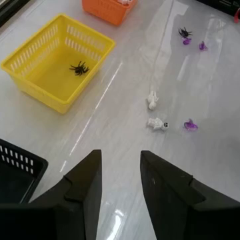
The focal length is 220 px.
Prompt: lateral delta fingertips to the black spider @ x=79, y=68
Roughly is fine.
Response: 5 cm left

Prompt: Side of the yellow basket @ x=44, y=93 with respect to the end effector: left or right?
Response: Left

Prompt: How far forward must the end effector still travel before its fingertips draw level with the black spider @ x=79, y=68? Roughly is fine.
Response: 30 cm

